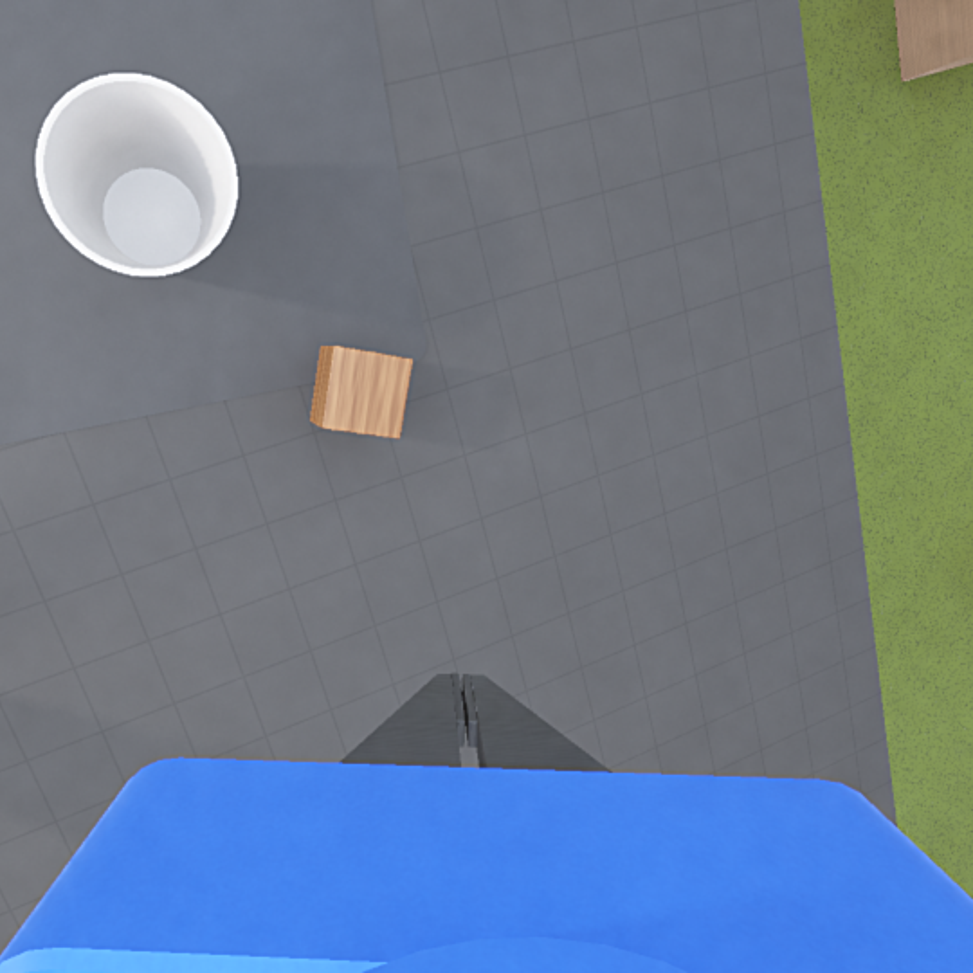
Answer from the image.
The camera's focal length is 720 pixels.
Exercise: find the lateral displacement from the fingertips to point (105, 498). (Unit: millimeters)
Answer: left 217 millimeters
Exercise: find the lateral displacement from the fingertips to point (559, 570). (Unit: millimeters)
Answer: right 101 millimeters
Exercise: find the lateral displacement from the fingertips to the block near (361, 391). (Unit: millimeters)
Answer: left 47 millimeters
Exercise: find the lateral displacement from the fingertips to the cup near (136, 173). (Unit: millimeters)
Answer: left 184 millimeters
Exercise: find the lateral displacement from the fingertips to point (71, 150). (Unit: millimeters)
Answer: left 186 millimeters
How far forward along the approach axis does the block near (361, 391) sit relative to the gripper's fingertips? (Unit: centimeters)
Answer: 29.4 centimeters
